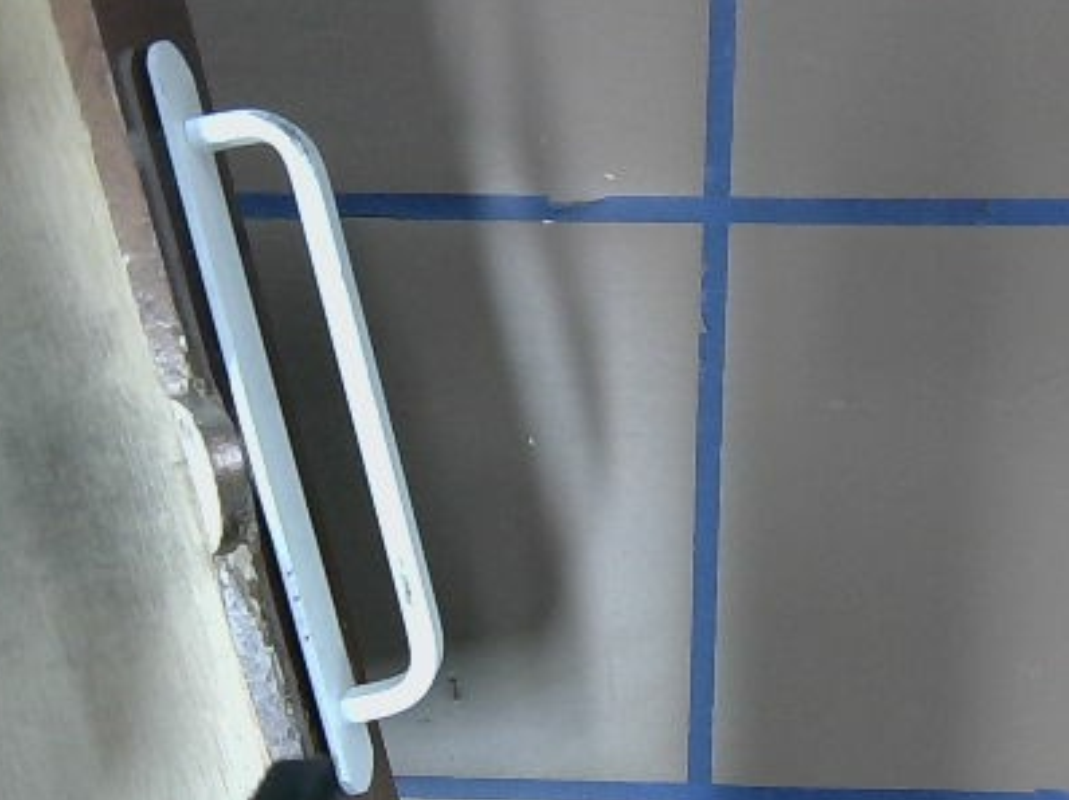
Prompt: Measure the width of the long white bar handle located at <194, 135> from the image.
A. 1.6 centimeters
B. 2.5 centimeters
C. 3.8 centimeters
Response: C.

